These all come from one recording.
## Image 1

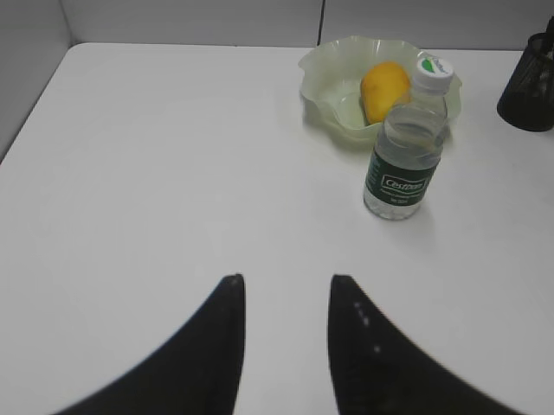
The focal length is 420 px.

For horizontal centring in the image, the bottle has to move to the left.
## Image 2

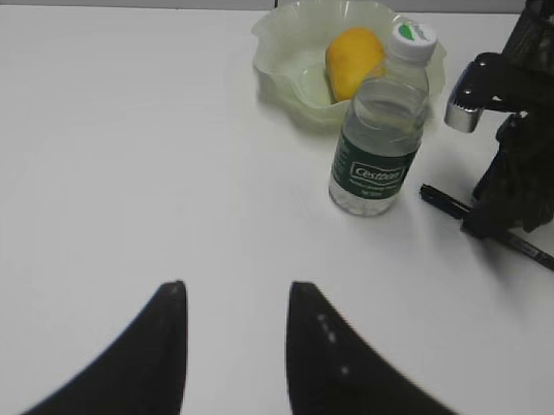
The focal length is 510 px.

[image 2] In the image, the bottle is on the right.
